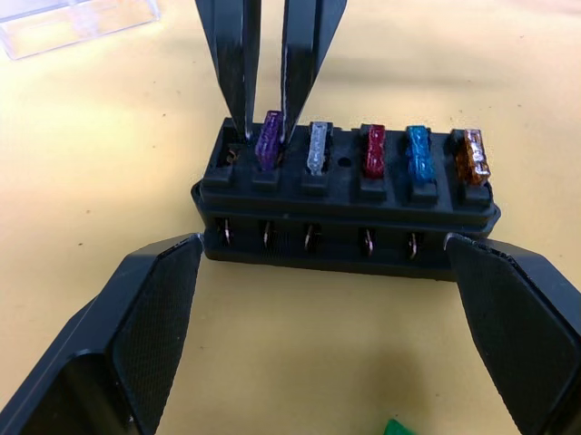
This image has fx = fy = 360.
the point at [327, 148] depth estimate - 11.6cm
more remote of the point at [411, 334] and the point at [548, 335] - the point at [411, 334]
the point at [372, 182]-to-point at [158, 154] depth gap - 5.3cm
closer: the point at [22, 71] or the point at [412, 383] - the point at [412, 383]
